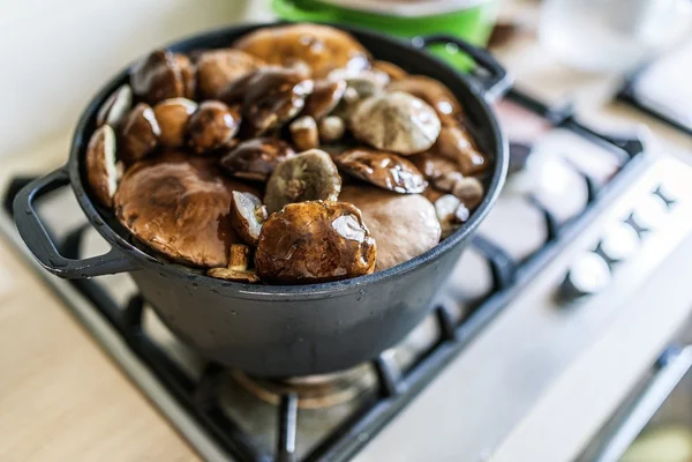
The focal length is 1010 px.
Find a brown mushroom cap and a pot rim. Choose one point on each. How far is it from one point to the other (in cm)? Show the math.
Brown mushroom cap: at (179, 208), depth ≈ 59.3 cm
Pot rim: at (286, 289), depth ≈ 54.9 cm
Offset in the image plane ≈ 7.9 cm
Depth offset = 59.3 - 54.9 = 4.4 cm
Total distance = √(offset in the image plane² + depth offset²) = √(7.9² + 4.4²) = 9.0 cm
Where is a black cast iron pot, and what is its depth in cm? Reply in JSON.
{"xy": [284, 308], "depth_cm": 56.9}
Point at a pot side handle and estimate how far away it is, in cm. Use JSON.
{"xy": [47, 245], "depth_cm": 58.7}
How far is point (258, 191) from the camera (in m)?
0.620
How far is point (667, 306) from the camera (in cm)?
77.8
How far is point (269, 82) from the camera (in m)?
0.636
